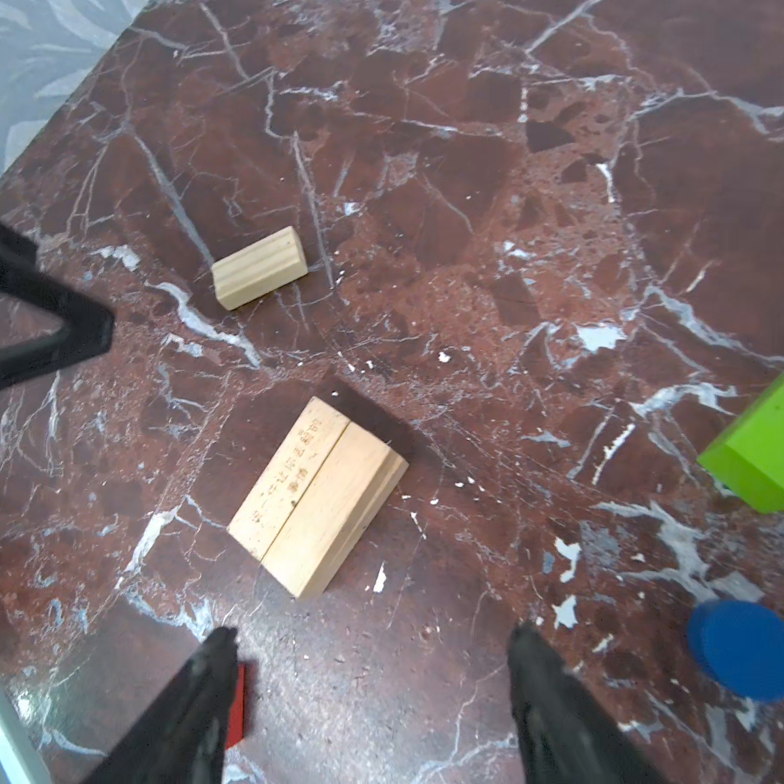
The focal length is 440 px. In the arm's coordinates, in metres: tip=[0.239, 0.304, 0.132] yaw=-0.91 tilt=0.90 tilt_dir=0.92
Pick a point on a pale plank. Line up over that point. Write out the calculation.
Pale plank: at (258, 266)
Going straight down, the gripper lands at: (445, 616)
Error right in the picture: about -0.105 m
Error up in the picture: about 0.192 m
Picture right, in the arm's axes = (cos(yaw), sin(yaw)) = (cos(-0.91), sin(-0.91)) = (0.614, -0.790)
Picture up, in the arm's axes = (-sin(yaw), cos(yaw)) = (0.790, 0.614)
Move = error right * picture right + error up * picture up = -0.105 * (0.614, -0.790) + 0.192 * (0.790, 0.614) = (0.087, 0.201) m
Goal = tip + move = (0.239, 0.304) + (0.087, 0.201) = (0.326, 0.505) m
Length of the move = sqrt(0.087^2 + 0.201^2) = 0.219 m
Lined up to begin with (within 0.02 m)? 0.219 >= 0.02, so no
